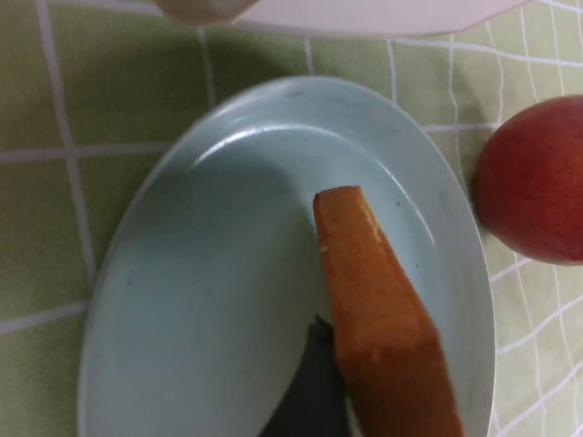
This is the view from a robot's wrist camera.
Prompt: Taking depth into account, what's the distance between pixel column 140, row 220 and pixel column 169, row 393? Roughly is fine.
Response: 5 centimeters

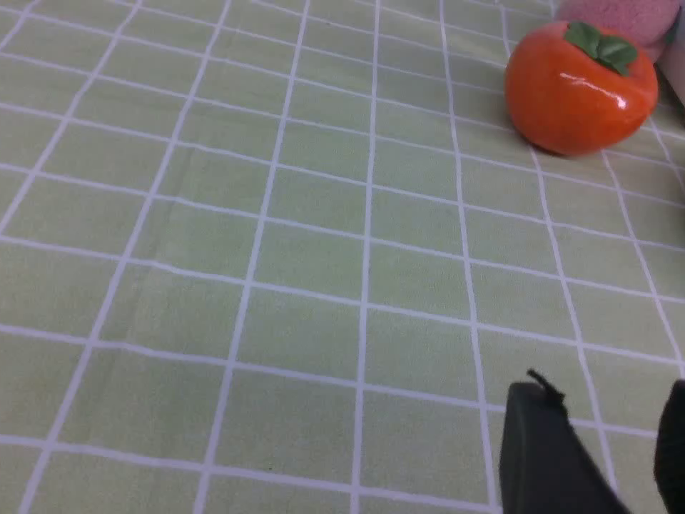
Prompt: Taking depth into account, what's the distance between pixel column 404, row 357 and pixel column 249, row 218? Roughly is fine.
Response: 9 centimeters

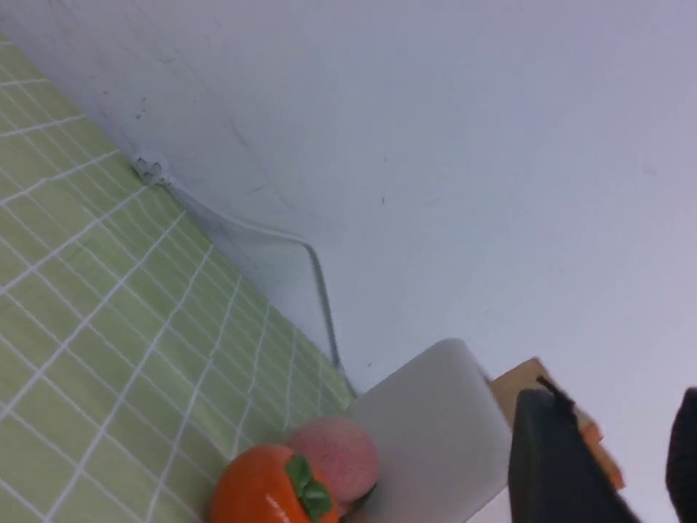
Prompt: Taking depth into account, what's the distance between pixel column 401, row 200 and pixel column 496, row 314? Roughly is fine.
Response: 20 centimeters

